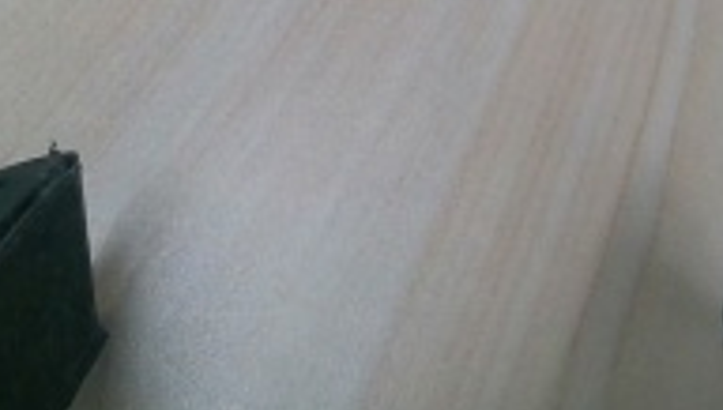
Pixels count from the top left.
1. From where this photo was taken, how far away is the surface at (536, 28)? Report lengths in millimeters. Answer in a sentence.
Along the camera's viewing axis, the surface at (536, 28) is 144 millimeters out.
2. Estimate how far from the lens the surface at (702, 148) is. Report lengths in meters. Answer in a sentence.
The range from the camera to the surface at (702, 148) is 0.143 meters.
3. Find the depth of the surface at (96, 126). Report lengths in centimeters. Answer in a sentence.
The surface at (96, 126) lies at roughly 13.1 centimeters from the camera.
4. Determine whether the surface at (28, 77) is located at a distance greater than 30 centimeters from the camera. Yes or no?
no
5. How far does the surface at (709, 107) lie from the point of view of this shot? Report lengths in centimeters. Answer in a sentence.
Measured from the camera, the surface at (709, 107) is 14.5 centimeters away.
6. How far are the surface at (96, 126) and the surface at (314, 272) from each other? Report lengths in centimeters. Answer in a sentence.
The actual distance between the surface at (96, 126) and the surface at (314, 272) is close to 4.3 centimeters.
